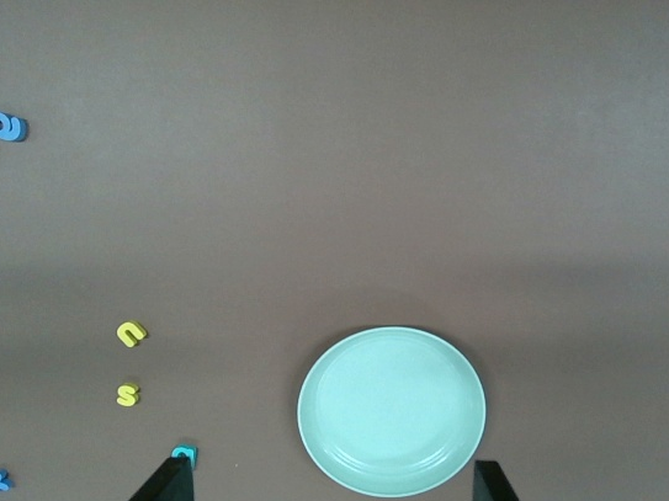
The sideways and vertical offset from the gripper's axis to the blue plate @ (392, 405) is 2 in right and 4 in down.
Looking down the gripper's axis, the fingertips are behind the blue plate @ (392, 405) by 14 in.
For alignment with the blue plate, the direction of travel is right.
